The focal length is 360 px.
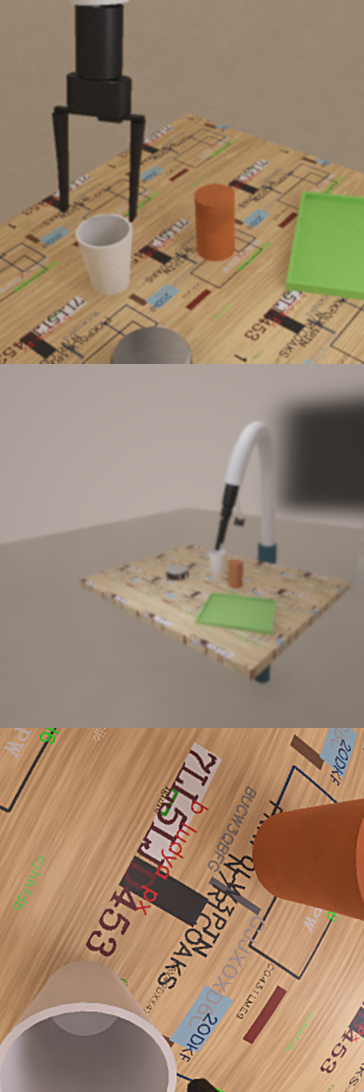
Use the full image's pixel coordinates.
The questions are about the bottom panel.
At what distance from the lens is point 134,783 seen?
0.591 feet

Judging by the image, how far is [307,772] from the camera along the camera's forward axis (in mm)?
207

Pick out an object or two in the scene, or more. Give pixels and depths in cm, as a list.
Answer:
- cylinder (349, 859): 12.5 cm
- cup (84, 1063): 16.5 cm

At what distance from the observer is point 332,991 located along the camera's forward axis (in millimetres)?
235

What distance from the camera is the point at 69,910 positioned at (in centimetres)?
18.0

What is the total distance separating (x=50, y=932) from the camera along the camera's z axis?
0.179m

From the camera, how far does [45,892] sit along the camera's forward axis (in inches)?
6.91

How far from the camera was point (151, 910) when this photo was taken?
192mm
